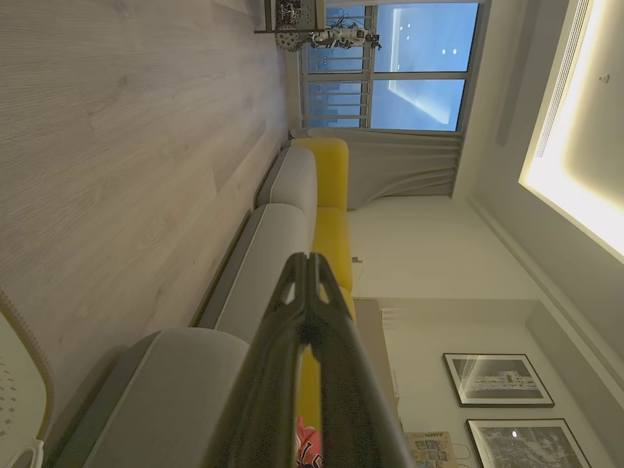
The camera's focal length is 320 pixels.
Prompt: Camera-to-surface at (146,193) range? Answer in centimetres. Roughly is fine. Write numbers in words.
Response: Eighty-six centimetres

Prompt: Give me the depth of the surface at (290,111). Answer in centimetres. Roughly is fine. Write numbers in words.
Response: Three hundred fifty-five centimetres

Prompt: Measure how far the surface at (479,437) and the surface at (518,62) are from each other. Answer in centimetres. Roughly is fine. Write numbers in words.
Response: Three hundred sixty-three centimetres

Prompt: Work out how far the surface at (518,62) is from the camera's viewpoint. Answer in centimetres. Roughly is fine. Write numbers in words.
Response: Three hundred thirty-one centimetres

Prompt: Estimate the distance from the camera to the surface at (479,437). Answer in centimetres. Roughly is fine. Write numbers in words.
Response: One hundred ninety-three centimetres

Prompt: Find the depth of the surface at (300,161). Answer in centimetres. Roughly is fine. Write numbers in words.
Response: Two hundred fifty-three centimetres

